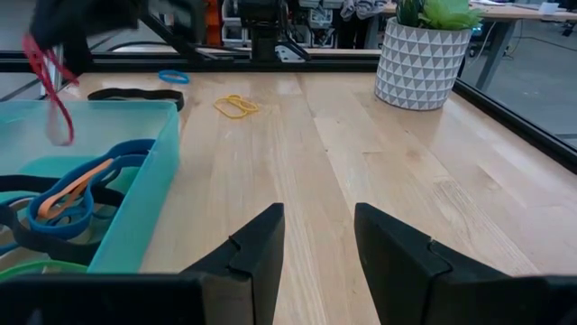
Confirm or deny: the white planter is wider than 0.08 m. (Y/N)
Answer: Y
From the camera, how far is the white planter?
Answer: The white planter sits 0.43 m from the camera.
